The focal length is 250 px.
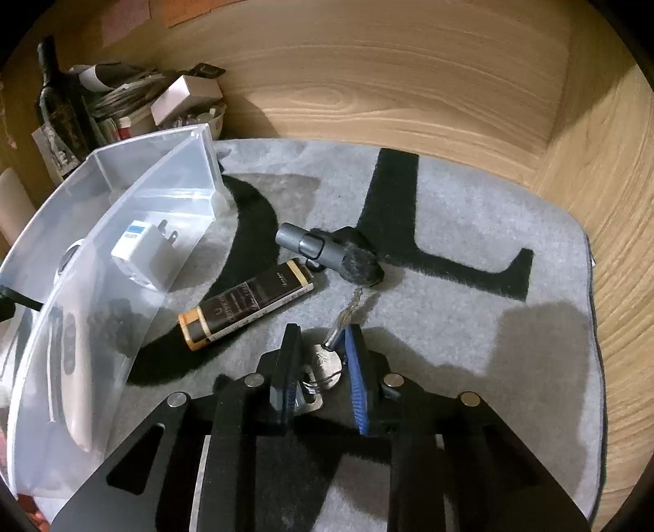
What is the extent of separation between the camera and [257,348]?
0.412 ft

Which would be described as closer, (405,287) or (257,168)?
(405,287)

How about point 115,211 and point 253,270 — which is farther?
point 253,270

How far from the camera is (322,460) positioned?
90mm

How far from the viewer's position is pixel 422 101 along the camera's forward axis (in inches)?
8.86

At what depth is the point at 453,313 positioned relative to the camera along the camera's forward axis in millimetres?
133

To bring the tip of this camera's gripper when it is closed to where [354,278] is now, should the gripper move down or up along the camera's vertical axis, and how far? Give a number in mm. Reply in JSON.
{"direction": "up", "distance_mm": 33}

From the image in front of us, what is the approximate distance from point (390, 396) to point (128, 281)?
14.1 cm

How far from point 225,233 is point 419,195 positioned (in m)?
0.16

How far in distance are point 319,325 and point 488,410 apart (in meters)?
0.09

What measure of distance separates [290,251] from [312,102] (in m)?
0.22

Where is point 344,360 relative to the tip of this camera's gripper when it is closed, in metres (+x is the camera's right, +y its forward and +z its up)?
(0.011, -0.009, -0.008)

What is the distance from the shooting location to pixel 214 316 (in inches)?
4.94

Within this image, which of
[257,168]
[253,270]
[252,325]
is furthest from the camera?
[257,168]

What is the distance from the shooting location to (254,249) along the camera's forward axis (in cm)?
16.8

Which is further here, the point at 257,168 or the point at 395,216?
the point at 257,168

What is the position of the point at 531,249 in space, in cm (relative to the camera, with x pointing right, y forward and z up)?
(17.4, 15.4, 1.8)

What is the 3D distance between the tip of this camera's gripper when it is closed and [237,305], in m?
0.05

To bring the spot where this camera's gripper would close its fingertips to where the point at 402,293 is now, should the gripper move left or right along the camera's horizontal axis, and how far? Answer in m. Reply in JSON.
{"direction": "right", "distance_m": 0.047}

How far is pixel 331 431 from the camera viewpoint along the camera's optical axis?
99mm

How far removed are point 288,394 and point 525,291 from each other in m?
0.17

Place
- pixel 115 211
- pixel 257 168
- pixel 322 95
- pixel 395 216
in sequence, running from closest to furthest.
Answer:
1. pixel 115 211
2. pixel 395 216
3. pixel 257 168
4. pixel 322 95

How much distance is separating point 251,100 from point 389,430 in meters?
0.37

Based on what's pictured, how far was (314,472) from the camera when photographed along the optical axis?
0.09 metres

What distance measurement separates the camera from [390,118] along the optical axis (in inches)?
10.03

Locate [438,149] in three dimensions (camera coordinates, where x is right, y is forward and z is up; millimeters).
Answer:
(146, 263, 152)

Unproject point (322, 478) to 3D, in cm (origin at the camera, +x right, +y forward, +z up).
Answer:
(0.1, 8.4, -9.2)
